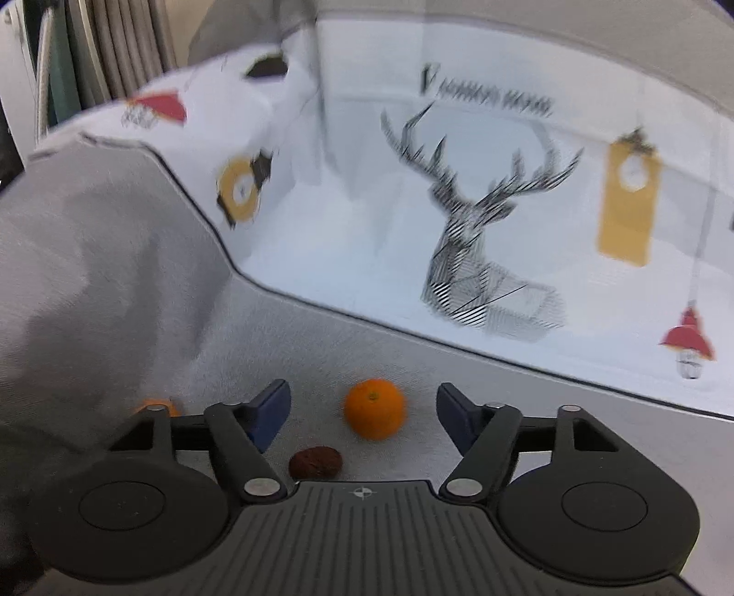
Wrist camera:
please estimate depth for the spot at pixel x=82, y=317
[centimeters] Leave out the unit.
15.8
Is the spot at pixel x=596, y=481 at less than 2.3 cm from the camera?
no
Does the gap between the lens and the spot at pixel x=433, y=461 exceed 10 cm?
yes
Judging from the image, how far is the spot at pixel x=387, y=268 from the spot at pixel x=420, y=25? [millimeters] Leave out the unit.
239
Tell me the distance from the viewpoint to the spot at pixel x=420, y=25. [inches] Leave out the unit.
9.3
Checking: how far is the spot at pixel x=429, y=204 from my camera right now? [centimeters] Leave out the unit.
30.7
